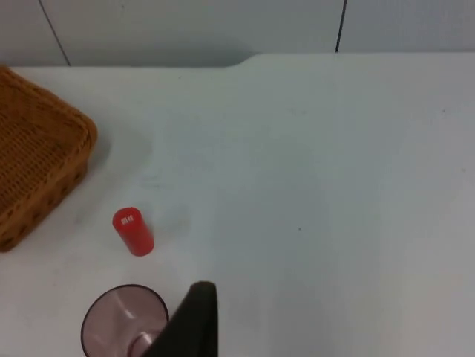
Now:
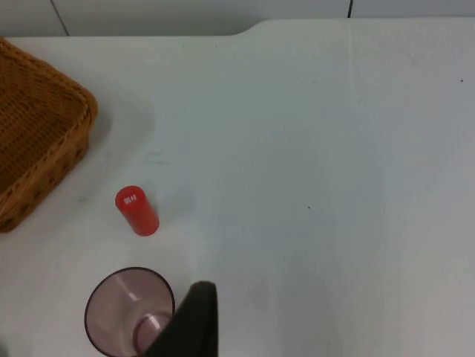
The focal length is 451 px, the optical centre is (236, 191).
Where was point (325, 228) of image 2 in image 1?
[315, 249]
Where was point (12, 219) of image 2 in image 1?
[11, 239]
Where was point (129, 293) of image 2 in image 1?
[125, 310]
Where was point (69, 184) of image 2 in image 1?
[67, 206]
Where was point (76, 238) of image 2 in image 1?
[73, 258]
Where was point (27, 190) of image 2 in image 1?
[27, 211]
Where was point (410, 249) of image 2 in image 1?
[396, 269]
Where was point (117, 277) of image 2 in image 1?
[115, 293]
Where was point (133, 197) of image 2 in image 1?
[130, 218]
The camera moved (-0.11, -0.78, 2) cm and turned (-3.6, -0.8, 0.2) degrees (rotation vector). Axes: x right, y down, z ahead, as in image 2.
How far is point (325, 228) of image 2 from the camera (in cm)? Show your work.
Same point in image 1: (315, 249)
Lens distortion: small
With the camera's turn undone = (315, 249) rotated by (3.6, 0.8, -0.2) degrees = (321, 220)
Parallax in y = 220 - 228 = -8 px, too small to triangulate
Depth ~ 47.5 cm
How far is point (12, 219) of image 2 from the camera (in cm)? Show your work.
Same point in image 1: (11, 239)
Lens distortion: small
With the camera's turn undone = (11, 239) rotated by (3.6, 0.8, -0.2) degrees = (20, 211)
Parallax in x = 20 - 12 = 8 px, too small to triangulate
Depth ~ 47.9 cm
